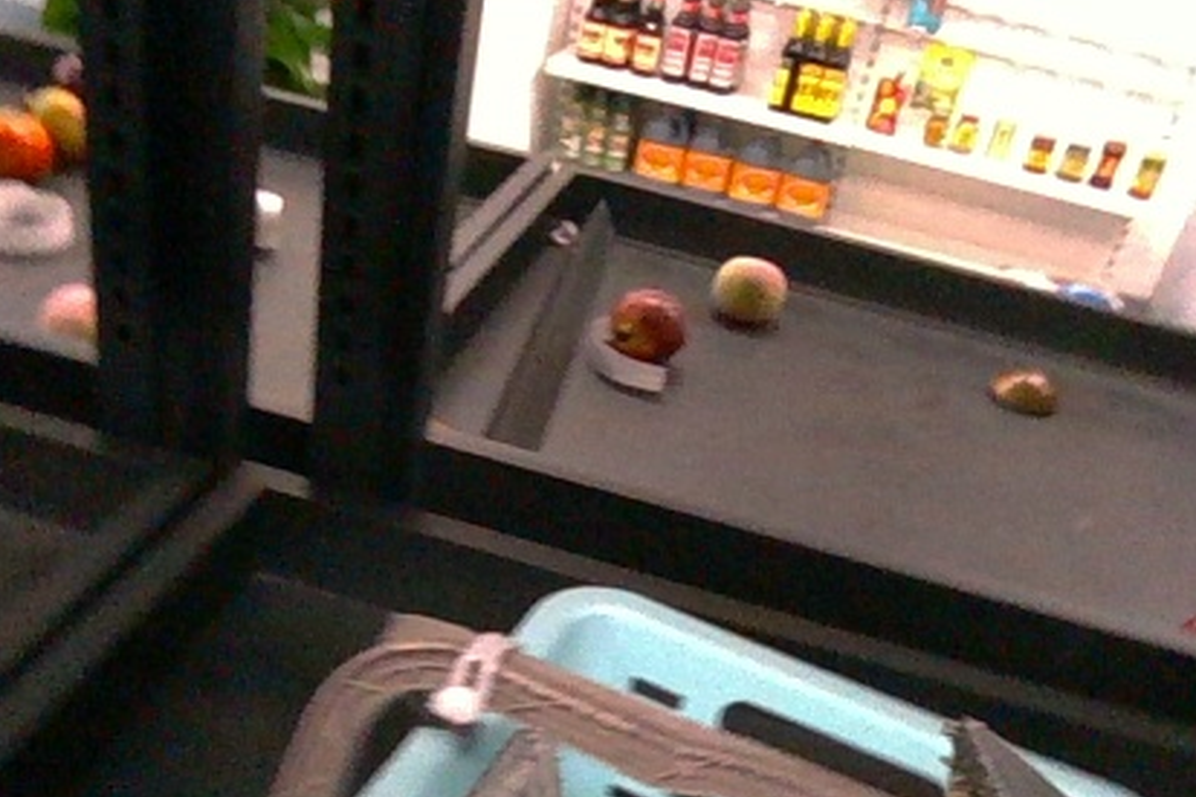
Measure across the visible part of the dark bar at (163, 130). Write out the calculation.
Real size: about 9.7 cm
Endpoints: (91, 130), (259, 130)
Size in the image = 259 - 91 = 168 px
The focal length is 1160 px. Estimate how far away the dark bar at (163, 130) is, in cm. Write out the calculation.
Depth = focal length * real size / size in the image = 1160 * 9.7 / 168 = 67.0 cm
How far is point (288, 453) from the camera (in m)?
0.85
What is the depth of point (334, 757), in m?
0.30
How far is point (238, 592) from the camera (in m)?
0.78
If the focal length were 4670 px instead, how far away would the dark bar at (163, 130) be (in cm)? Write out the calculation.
Depth = focal length * real size / size in the image = 4670 * 9.7 / 168 = 269.6 cm
